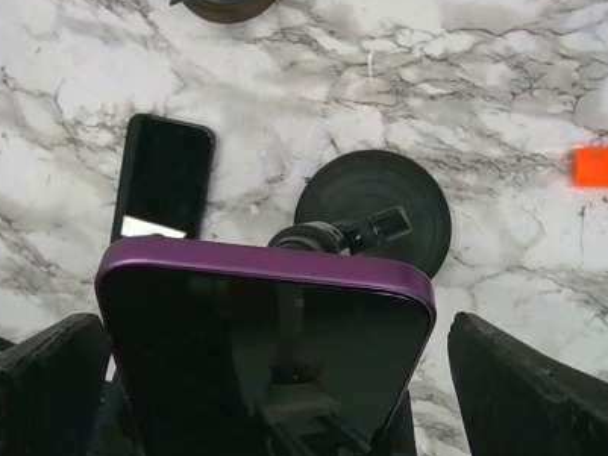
Would the left-right distance between the black phone at (166,170) and the purple phone at (267,361) start shrinking if the black phone at (166,170) rolled toward the right of the picture?
Answer: yes
If the image were rotated 180 degrees, which side of the purple phone at (267,361) would the black phone at (166,170) be on, left or right?
Answer: right
A time-of-flight sensor at the camera times light round trips. Which gives the shorter round trip: the black phone at (166,170) or the purple phone at (267,361)?
Answer: the purple phone
